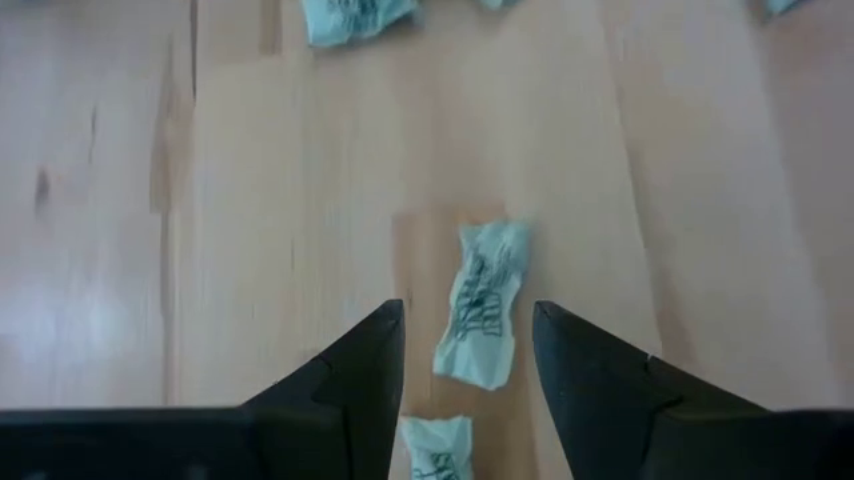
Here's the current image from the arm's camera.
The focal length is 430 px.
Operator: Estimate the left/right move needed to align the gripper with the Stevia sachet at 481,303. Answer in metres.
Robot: right by 0.007
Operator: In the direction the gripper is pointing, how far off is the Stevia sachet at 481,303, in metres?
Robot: 0.033
